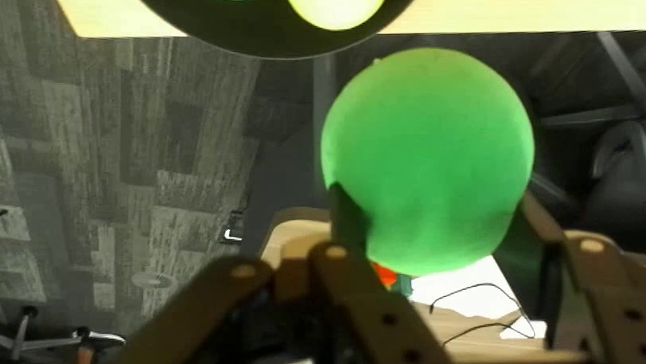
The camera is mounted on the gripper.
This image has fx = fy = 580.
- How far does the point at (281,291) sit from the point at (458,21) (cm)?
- Roughly 33 cm.
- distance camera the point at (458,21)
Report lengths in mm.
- Roughly 401 mm.
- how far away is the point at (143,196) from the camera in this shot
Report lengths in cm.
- Roughly 194 cm.
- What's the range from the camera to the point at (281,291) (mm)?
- Roughly 120 mm.
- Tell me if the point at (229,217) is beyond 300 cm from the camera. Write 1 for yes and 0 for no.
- 0
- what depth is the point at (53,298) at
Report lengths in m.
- Roughly 2.67 m.
